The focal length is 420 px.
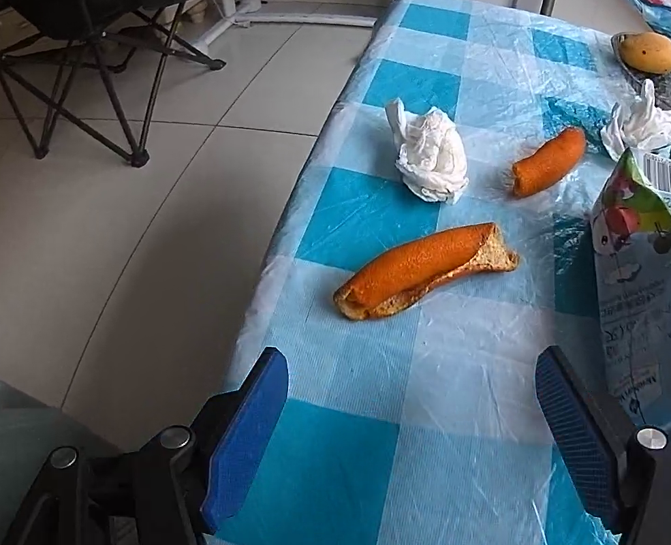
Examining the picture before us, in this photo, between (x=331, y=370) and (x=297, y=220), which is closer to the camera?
(x=331, y=370)

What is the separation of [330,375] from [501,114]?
183 mm

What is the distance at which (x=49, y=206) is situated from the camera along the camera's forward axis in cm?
82.4

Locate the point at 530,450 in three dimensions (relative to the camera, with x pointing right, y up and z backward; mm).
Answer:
(65, -63, -125)

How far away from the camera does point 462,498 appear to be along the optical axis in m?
0.119

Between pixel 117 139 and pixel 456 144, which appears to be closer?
pixel 456 144

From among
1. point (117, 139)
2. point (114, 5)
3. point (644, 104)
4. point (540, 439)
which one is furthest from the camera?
point (117, 139)

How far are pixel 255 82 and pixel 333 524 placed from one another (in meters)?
1.097

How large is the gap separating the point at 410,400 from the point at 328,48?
1186mm

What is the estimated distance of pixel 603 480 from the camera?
62 millimetres

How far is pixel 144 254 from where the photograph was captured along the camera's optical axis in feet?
2.398

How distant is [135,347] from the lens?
631 millimetres

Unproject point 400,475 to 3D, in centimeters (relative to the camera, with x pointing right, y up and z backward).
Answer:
(1.9, -6.7, -12.5)

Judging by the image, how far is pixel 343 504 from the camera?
0.397ft

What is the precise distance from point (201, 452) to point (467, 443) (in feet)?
0.295

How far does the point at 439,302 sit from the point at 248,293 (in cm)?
55.0

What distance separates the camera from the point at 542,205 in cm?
18.5

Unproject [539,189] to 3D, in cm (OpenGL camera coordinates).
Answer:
(9.8, 4.0, -18.4)

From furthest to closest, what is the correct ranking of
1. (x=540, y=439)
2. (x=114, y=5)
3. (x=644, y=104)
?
(x=114, y=5) > (x=644, y=104) > (x=540, y=439)

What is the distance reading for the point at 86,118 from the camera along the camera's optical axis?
98.9 cm

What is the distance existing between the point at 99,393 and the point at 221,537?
60.0 centimetres

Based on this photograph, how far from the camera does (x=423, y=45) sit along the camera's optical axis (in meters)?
0.269

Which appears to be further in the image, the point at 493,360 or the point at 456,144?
the point at 456,144
